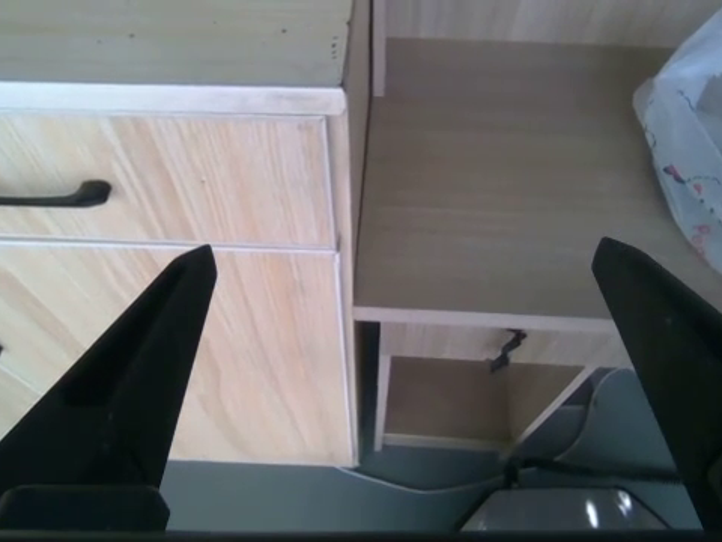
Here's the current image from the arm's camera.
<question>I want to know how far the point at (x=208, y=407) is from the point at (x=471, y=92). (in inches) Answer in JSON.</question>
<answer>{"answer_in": 23.4}</answer>
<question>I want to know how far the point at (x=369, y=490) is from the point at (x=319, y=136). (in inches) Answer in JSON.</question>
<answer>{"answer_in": 37.5}</answer>
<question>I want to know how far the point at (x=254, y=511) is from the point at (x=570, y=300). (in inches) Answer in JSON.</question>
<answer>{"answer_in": 33.5}</answer>
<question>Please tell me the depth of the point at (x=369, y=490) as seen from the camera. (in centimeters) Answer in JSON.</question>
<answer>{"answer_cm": 108.0}</answer>
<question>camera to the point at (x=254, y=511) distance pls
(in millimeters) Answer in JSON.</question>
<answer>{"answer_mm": 1058}</answer>
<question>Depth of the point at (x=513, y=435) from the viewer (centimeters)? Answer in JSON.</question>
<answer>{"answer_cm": 100.8}</answer>
